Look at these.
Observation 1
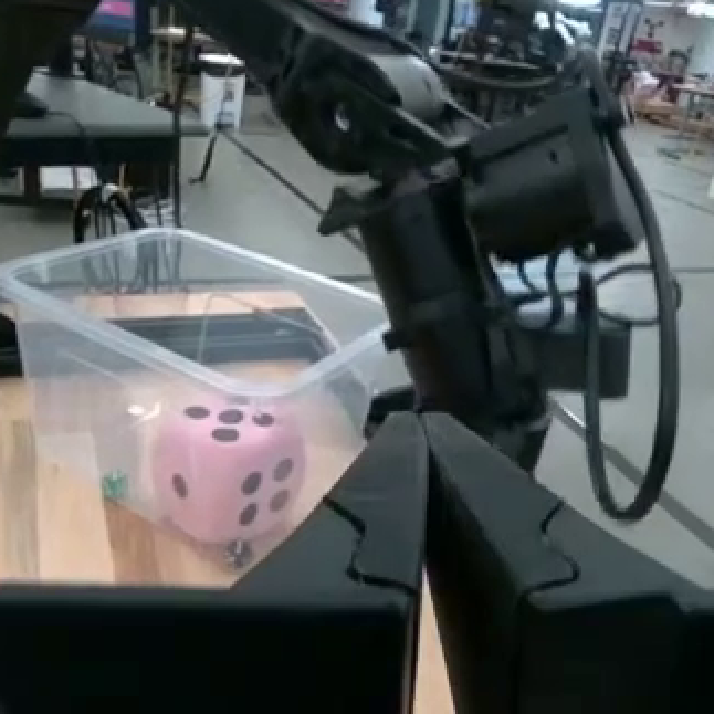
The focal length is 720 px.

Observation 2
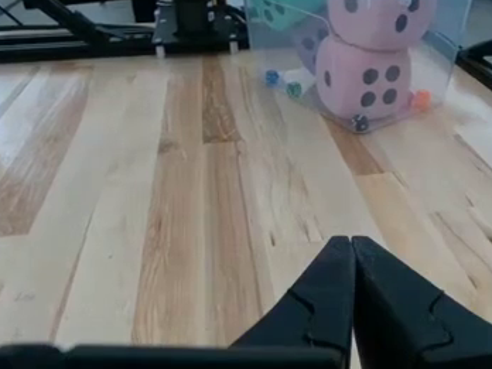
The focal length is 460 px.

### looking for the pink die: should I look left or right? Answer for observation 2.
Right.

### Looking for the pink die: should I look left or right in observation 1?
Left.

